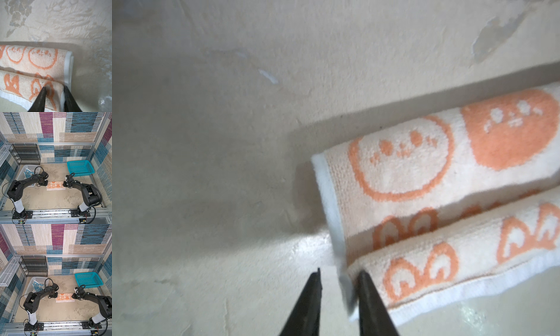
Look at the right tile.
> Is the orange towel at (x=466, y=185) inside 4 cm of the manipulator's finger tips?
no
